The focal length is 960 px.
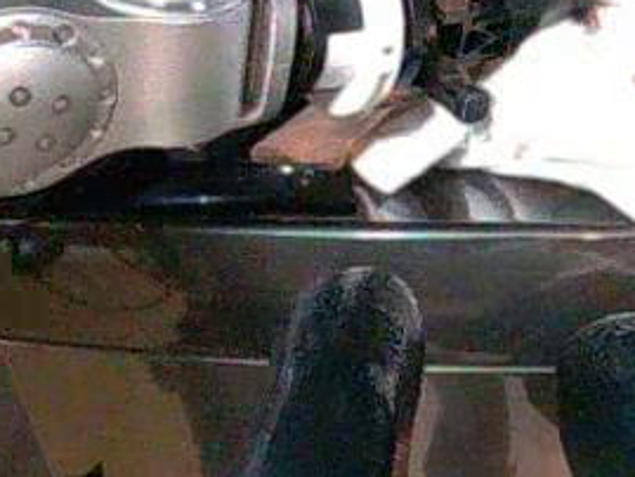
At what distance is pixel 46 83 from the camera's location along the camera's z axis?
0.237 metres

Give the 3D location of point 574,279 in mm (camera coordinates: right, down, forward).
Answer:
(79, 13, 285)

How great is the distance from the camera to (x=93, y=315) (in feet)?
1.085

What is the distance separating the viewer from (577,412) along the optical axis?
0.092 m

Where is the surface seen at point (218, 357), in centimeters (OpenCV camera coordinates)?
(-3.3, 4.1, 33.0)

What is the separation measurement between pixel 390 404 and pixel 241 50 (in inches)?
8.01

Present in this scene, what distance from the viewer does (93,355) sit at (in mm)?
345

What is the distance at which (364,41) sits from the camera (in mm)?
297

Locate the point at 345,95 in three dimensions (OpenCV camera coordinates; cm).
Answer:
(0.9, -4.5, 30.5)

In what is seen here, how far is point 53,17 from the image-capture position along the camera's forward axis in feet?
0.768

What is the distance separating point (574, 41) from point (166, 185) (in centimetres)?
15.1

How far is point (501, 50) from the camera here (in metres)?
0.337

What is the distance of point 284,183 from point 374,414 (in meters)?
0.241

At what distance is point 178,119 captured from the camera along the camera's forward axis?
0.888 feet

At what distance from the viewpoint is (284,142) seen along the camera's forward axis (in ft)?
1.044
